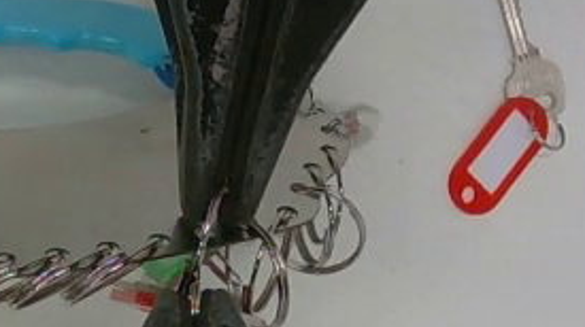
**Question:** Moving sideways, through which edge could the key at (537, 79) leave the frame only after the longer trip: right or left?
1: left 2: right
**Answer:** 1

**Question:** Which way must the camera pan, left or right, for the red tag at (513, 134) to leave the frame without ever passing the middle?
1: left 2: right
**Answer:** 1

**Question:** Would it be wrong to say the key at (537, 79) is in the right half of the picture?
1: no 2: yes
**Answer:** 1

